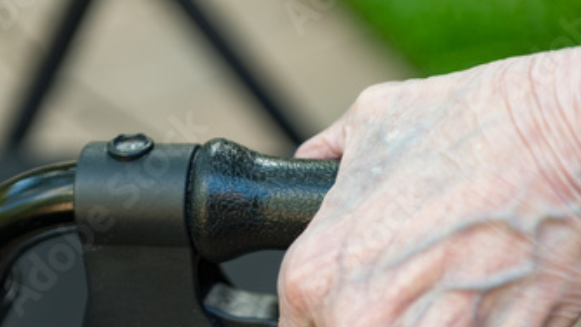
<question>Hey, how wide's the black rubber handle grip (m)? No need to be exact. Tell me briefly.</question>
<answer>It's about 0.03 m across.</answer>
